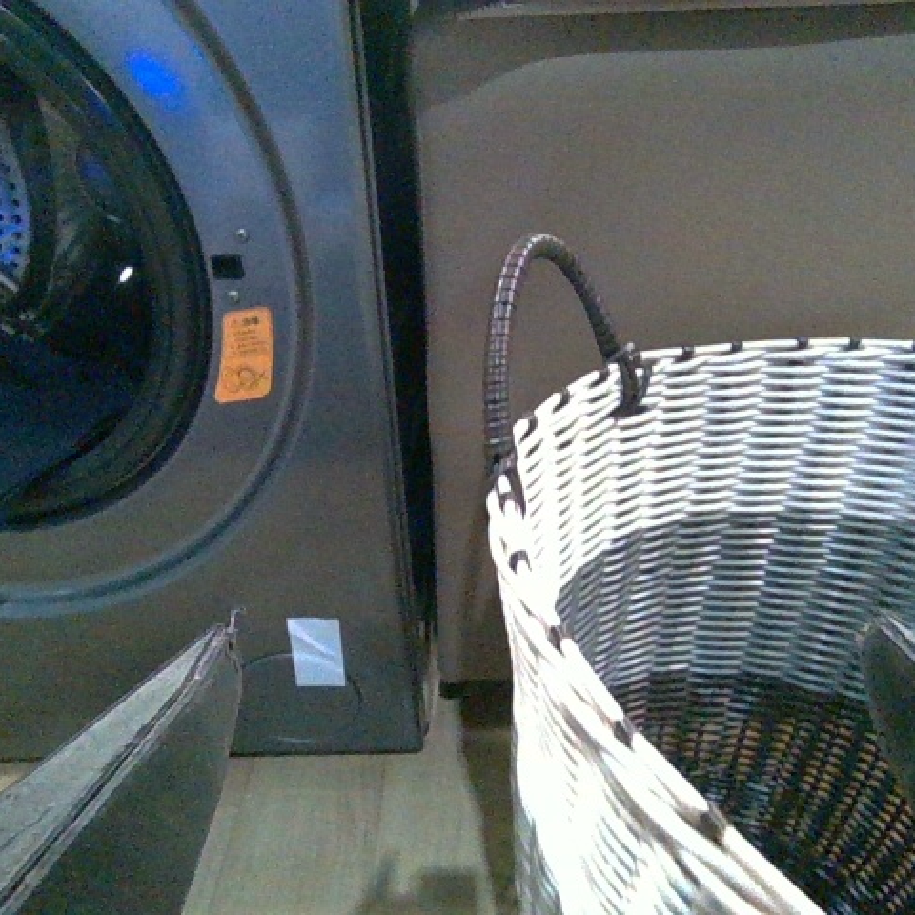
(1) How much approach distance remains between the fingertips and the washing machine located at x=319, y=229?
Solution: 12.6 inches
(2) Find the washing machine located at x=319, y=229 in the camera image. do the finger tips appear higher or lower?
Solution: lower
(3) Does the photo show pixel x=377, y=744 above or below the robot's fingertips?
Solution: below
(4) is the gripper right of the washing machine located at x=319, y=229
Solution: yes
